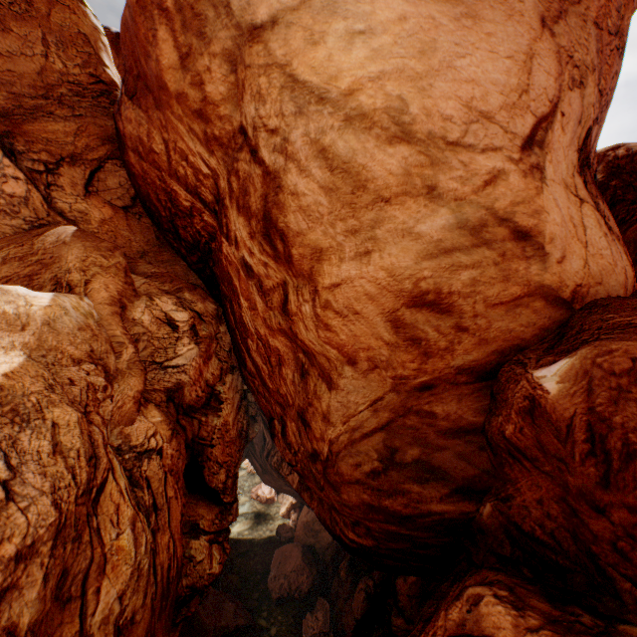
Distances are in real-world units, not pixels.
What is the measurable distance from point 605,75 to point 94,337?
1740cm

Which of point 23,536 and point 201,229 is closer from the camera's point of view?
point 23,536

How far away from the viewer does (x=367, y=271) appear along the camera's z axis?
7.88 metres

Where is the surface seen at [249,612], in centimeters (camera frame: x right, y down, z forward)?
(-481, 2045, 2214)

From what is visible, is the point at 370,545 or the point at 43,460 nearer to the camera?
the point at 43,460

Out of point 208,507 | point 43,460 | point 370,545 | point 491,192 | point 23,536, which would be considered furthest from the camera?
point 208,507

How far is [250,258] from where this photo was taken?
405 inches

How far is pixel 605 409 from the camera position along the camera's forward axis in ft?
21.0

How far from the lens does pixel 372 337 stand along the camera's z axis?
8586 mm

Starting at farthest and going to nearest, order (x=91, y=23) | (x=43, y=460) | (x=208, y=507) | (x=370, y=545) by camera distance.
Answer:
(x=91, y=23) → (x=208, y=507) → (x=370, y=545) → (x=43, y=460)

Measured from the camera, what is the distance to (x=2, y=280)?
10156 mm

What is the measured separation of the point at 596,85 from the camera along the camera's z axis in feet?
31.4

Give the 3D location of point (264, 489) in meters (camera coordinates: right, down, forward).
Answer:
(-5.96, 18.76, 35.00)

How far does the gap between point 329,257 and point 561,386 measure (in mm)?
6105

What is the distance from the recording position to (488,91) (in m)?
7.63

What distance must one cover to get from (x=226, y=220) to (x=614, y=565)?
536 inches

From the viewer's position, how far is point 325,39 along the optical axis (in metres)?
7.12

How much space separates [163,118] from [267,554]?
3129 cm

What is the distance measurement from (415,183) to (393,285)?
241cm

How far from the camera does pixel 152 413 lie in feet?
33.3

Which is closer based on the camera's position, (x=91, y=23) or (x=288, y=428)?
(x=288, y=428)

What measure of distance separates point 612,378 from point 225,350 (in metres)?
13.2

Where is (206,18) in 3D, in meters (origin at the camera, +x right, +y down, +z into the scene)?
(-2.93, -7.86, 8.34)
